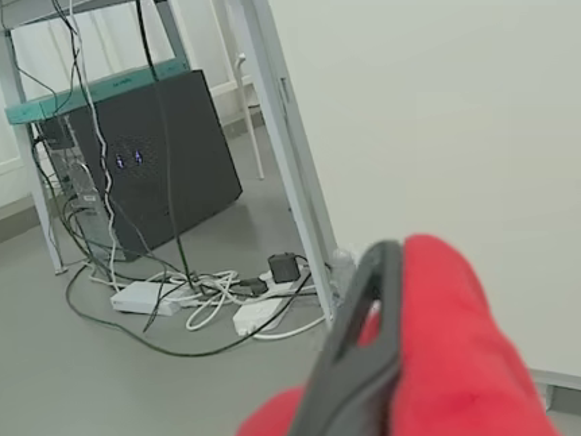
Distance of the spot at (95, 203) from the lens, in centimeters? 201.2 centimeters
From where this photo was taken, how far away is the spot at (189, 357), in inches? 53.8 inches
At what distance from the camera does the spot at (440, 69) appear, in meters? 0.762 meters
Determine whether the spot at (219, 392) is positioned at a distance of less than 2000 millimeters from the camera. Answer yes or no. yes
